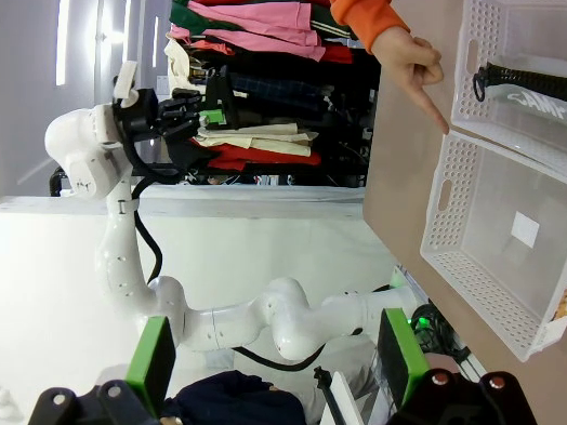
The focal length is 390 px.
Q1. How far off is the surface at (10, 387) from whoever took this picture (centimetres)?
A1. approx. 206.3cm

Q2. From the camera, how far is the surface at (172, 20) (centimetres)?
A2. approx. 175.2cm

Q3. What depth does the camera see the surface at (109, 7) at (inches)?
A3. approx. 146.7in

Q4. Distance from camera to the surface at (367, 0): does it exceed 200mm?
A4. yes

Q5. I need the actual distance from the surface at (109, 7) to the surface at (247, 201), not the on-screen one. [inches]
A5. approx. 127.7in

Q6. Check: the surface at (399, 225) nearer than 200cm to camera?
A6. yes

